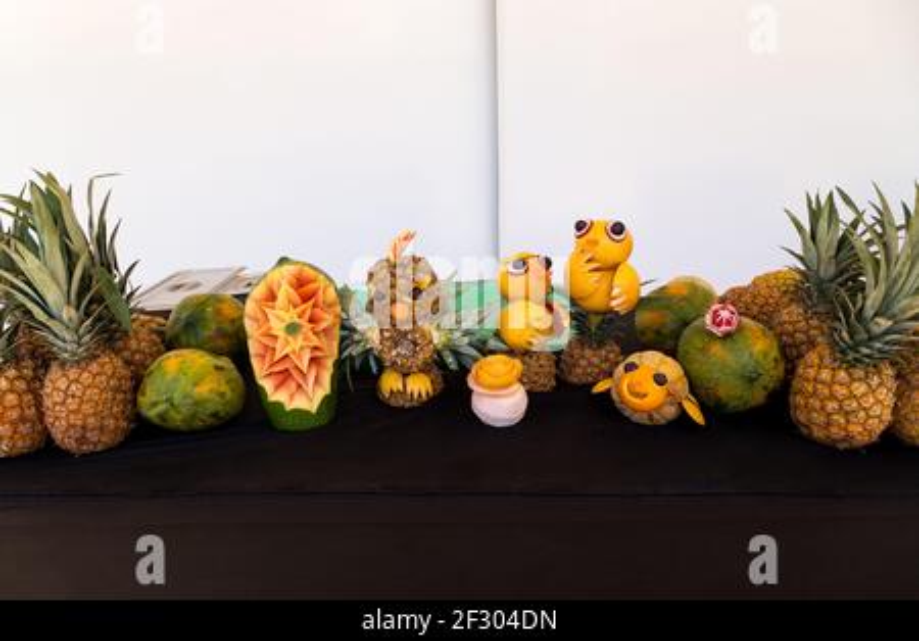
- Teleop here, how wide is the carved fruit sculpture near (295, 343) so I can set the jaws in metres? Return JSON.
- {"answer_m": 0.12}
- The carved fruit sculpture near (295, 343): how long in metres? Return JSON.
- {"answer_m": 0.23}
- Work out how far the yellow carved fruit figure near (650, 388) is from the camera's viewpoint. Give it in metres. Return JSON.
- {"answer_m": 1.51}
- Figure out the length of the yellow carved fruit figure near (650, 388). Give it in metres. Return JSON.
- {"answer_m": 0.13}
- The carved fruit sculpture near (295, 343) — depth in metres? Return JSON.
- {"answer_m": 1.51}
